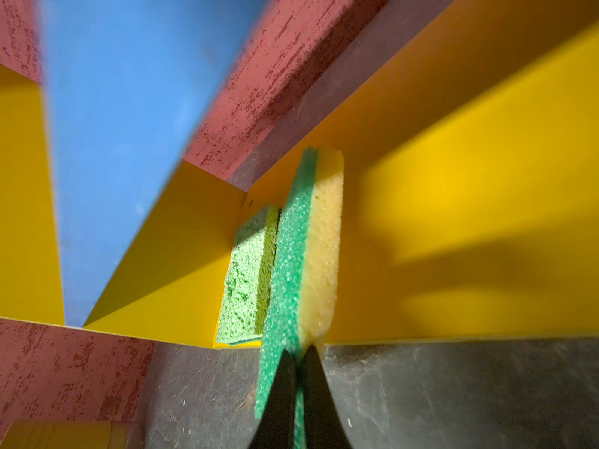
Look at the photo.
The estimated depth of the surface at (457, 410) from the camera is 11cm.
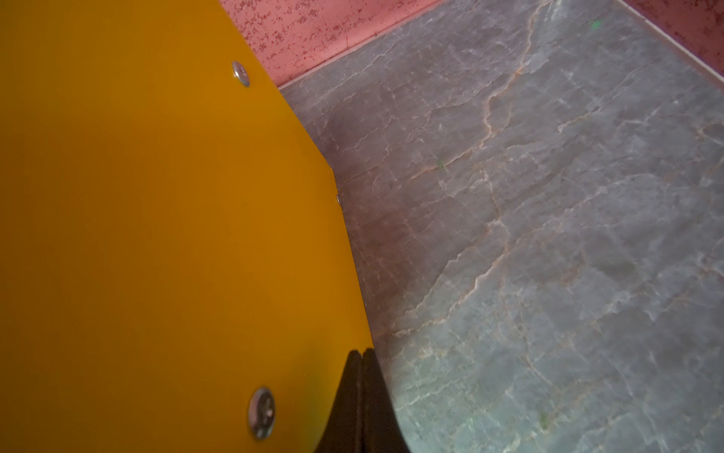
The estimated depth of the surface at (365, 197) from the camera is 24cm.
